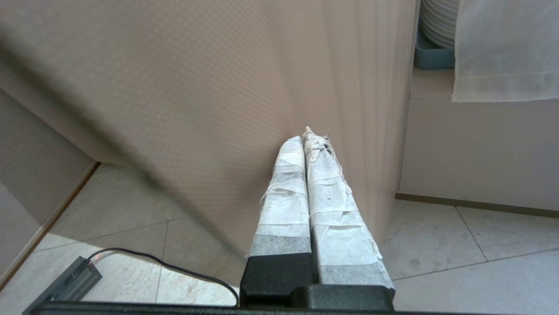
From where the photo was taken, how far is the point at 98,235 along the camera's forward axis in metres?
1.071

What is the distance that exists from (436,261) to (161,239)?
34.33 inches

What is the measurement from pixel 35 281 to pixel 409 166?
133.9cm

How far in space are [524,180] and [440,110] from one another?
29.6cm

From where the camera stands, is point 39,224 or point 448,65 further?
point 39,224

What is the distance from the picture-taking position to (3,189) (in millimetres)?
1019

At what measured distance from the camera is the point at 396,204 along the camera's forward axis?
850 millimetres

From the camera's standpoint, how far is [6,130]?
100.7 cm

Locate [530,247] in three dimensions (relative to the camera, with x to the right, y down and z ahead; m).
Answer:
(0.627, 0.222, 0.693)

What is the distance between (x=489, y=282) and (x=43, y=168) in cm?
156.6

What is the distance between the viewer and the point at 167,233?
3.273ft

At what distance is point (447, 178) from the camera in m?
0.701

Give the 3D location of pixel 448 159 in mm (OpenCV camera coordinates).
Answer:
(389, 2, 644)

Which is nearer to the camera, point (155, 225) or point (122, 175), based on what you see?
point (155, 225)

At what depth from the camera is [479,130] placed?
552mm

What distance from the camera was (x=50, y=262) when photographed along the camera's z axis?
1.051m

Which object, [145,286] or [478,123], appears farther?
[145,286]
